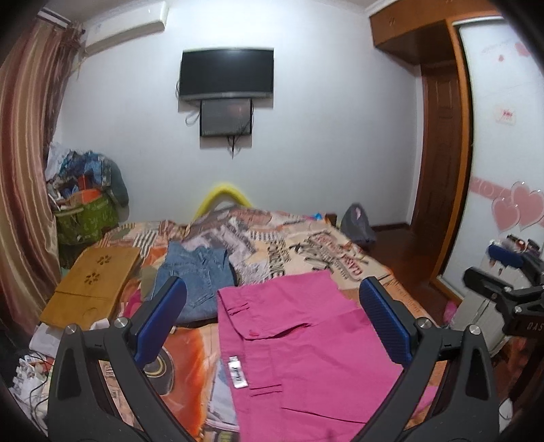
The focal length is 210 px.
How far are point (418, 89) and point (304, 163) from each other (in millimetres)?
1709

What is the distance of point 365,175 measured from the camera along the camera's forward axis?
6.094 feet

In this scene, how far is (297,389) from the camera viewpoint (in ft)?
0.71

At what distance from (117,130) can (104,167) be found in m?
0.35

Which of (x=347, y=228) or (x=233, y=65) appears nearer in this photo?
(x=233, y=65)

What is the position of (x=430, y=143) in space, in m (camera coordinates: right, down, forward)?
(1.675, -0.811, 1.652)

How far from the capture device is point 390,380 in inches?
8.16

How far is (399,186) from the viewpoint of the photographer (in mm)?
1998

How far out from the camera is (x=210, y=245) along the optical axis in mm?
748

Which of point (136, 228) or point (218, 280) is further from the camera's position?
point (136, 228)

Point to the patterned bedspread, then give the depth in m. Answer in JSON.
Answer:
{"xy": [282, 244], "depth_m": 0.769}

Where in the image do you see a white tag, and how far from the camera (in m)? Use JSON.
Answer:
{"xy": [236, 371], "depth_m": 0.260}

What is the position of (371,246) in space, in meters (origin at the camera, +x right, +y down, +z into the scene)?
(0.933, 0.254, 1.813)

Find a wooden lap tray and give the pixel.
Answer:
[92, 282]

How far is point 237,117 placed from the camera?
4.528 feet

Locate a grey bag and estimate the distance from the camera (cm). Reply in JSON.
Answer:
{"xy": [356, 226], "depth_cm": 168.7}

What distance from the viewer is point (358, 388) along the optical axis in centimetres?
20.3

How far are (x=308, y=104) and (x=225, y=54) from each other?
0.79 meters

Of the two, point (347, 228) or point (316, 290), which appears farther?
point (347, 228)

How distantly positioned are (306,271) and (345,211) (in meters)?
1.53

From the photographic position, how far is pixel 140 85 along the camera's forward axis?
1159 millimetres
